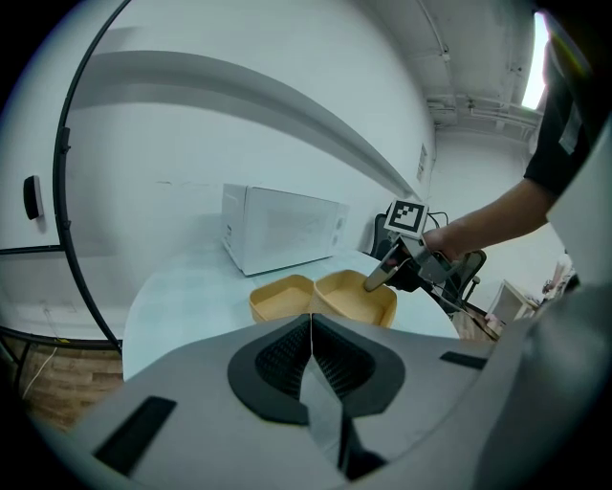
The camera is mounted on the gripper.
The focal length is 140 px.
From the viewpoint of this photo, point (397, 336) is 7 cm away.
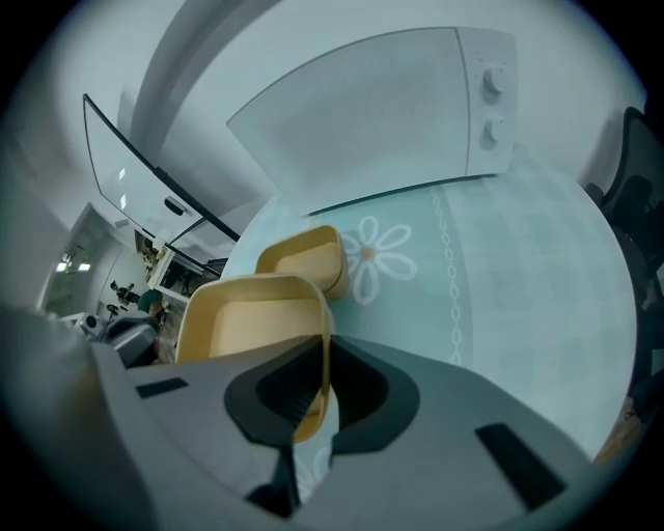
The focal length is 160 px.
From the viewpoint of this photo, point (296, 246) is 28 cm away.
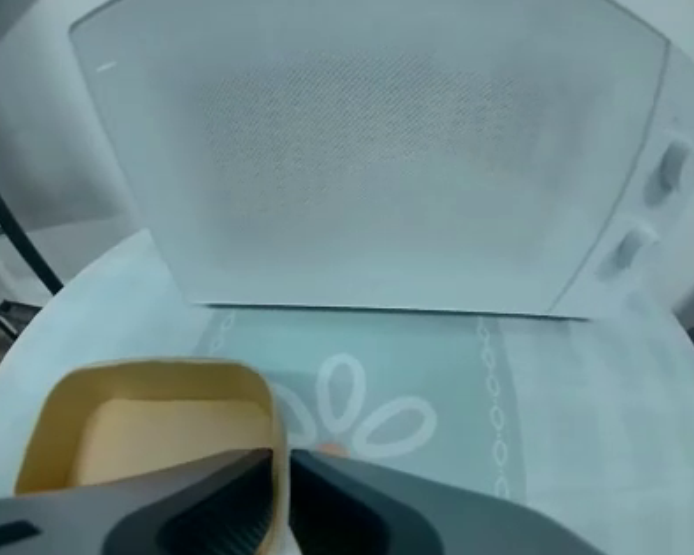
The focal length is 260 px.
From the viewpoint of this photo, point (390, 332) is 24 cm away.
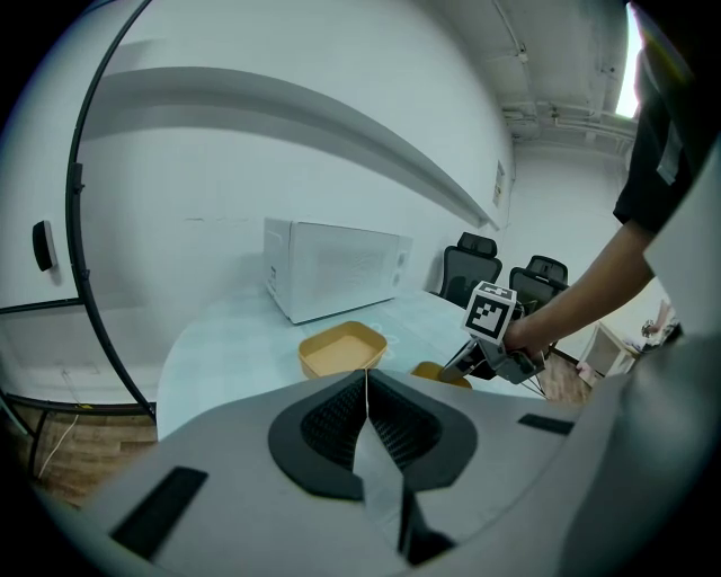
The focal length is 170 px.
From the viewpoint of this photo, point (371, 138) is 70 cm away.
